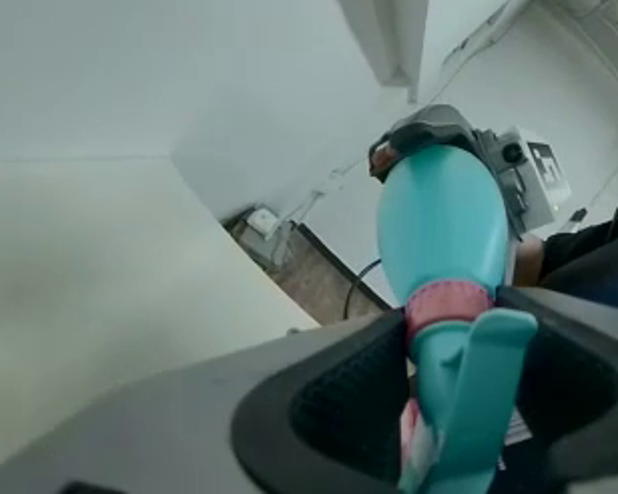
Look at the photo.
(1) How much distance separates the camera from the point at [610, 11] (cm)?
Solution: 95.5
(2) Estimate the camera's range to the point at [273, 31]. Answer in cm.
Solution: 55.3
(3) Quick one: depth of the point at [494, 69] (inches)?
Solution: 70.5
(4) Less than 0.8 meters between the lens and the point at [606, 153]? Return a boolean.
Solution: False
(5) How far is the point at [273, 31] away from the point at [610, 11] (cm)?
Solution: 248.5
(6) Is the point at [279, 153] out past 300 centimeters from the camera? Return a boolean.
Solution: False
